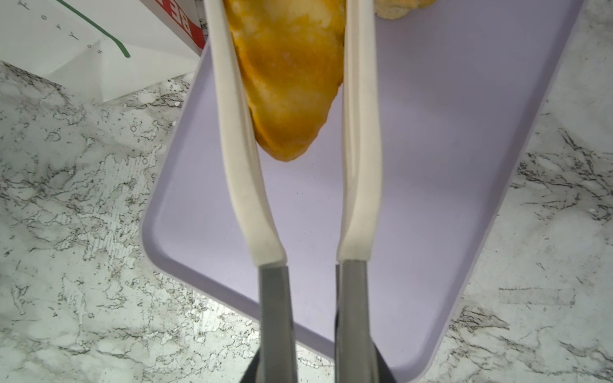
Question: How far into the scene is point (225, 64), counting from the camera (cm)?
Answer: Close to 9.1 cm.

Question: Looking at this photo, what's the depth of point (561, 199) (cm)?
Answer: Its depth is about 20.6 cm.

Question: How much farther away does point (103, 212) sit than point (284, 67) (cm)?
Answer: 16.8 cm behind.

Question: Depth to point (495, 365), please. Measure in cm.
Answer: About 21.0 cm from the camera.

